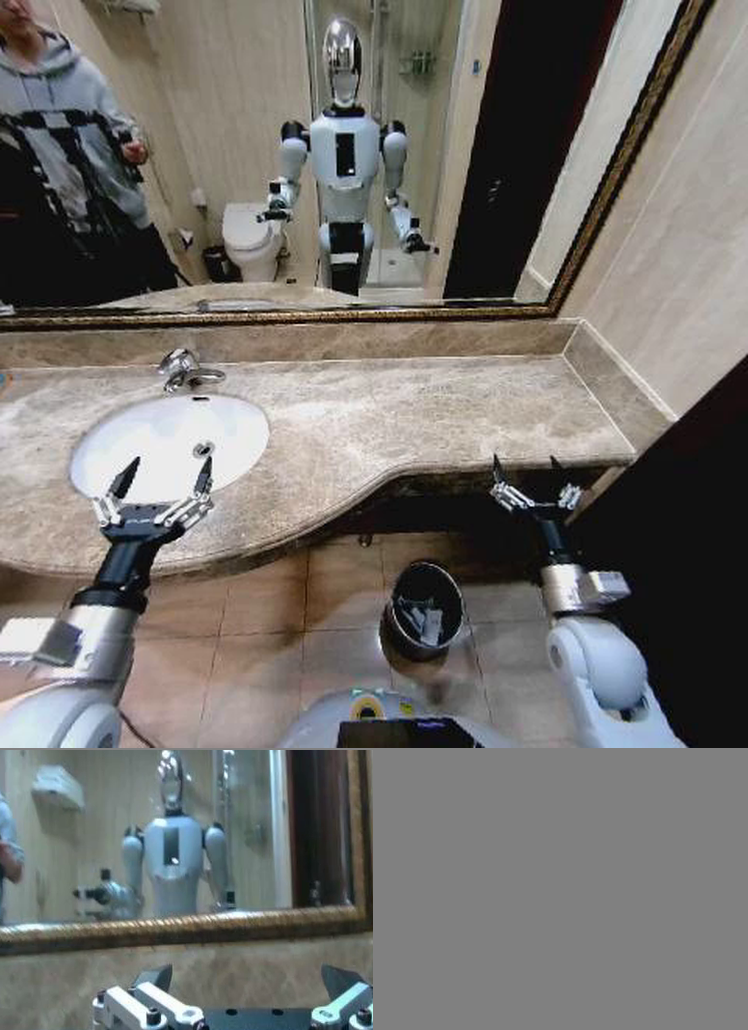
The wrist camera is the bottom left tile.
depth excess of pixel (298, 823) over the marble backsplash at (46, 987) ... 991 millimeters.
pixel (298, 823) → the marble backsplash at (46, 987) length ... 1430 millimeters.
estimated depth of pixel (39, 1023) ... 727 millimeters.
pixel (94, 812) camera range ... 3293 millimeters.
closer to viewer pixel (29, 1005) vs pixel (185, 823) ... Pixel (29, 1005).
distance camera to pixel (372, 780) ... 648 millimeters.
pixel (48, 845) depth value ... 2809 millimeters.
